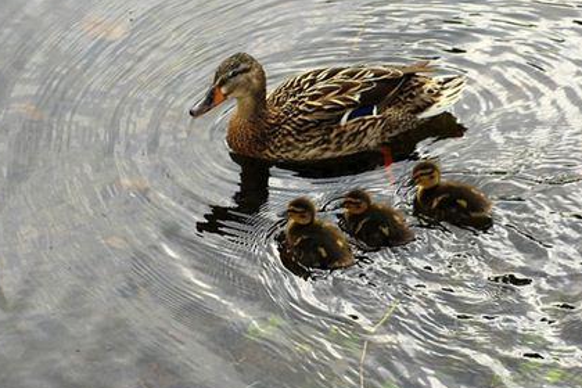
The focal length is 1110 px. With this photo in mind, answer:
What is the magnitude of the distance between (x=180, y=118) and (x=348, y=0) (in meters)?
1.54

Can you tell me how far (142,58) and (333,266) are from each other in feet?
7.73

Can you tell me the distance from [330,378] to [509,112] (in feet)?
7.65

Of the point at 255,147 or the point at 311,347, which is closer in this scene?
the point at 311,347

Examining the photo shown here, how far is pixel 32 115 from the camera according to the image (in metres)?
6.24

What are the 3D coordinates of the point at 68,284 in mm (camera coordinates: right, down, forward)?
(-1012, 413, 5047)

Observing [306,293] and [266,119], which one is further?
[266,119]

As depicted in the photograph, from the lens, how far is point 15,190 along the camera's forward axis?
5.66 meters

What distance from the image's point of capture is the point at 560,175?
5447mm

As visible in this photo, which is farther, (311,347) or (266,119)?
(266,119)

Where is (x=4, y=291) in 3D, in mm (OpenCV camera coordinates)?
(-1300, 444, 5032)

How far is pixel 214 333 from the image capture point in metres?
4.70

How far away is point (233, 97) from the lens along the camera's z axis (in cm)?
619

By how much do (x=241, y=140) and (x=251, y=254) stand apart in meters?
1.09

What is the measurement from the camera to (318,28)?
6.97 meters

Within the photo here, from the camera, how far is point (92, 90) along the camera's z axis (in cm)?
647

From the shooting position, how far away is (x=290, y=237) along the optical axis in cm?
516

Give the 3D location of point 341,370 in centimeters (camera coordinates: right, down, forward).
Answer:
(20, 70, 440)

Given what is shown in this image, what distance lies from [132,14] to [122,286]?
8.55ft

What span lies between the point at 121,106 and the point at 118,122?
0.55 ft

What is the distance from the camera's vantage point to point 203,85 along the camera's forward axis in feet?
21.5
